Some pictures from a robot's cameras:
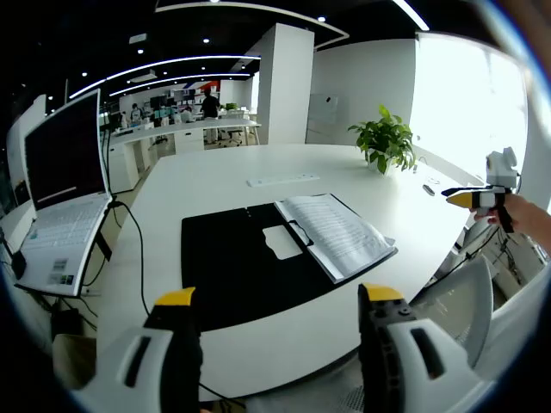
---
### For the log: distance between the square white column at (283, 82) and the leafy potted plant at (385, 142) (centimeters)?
240.4 cm

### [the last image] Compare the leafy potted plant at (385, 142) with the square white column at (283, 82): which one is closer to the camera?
The leafy potted plant

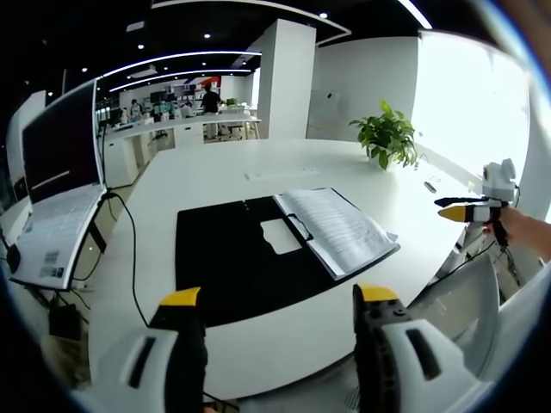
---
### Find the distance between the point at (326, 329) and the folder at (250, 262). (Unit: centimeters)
18.1 cm

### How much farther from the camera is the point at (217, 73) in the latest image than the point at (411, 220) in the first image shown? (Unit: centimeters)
438.9 cm

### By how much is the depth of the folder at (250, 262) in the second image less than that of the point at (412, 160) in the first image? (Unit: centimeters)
47.8 cm

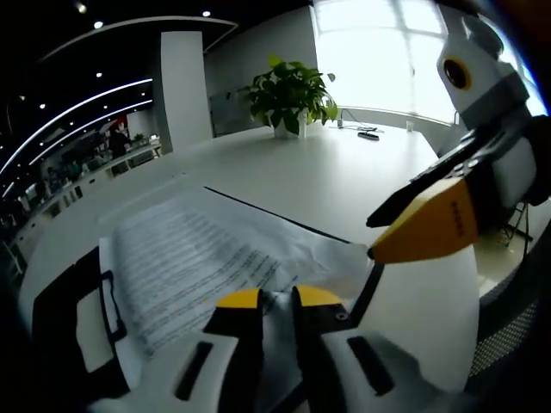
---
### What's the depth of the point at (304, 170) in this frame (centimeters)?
35.3 cm

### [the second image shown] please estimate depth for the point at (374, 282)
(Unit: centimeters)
28.9 cm

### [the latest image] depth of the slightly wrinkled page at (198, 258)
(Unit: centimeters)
15.3 cm

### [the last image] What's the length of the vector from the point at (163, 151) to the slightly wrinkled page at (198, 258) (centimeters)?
314.4 cm

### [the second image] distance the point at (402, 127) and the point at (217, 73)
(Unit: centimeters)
661.5 cm

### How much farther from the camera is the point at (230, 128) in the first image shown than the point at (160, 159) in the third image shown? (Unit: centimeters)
302.2 cm

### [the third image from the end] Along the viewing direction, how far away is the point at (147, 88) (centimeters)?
403.2 cm

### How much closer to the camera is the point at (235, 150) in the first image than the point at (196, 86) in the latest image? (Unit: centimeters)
109.4 cm

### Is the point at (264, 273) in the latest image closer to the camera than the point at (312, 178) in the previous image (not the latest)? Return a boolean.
True

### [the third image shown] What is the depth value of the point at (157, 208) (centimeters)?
24.9 cm

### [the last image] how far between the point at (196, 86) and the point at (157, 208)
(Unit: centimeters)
287.2 cm

